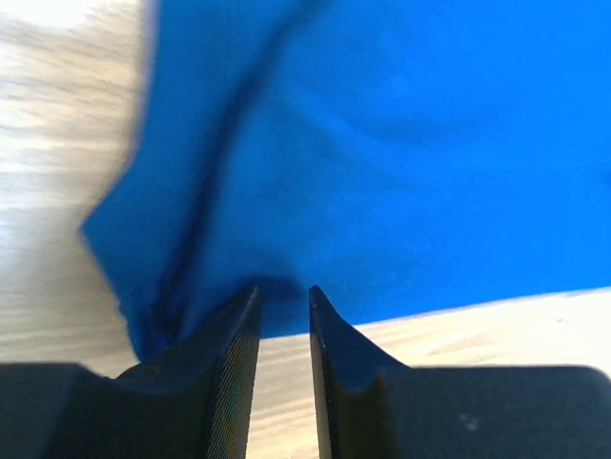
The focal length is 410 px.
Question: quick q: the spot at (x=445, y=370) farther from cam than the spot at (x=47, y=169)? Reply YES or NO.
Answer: NO

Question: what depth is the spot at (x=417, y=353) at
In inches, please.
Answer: 8.0 in

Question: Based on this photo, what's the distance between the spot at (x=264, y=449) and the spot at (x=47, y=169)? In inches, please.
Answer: 5.8 in

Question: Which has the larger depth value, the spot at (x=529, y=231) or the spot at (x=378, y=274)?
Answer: the spot at (x=529, y=231)

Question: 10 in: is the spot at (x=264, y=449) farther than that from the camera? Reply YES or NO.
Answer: NO

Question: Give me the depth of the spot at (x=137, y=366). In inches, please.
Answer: 3.0 in

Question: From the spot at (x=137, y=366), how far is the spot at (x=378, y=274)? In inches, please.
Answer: 4.6 in

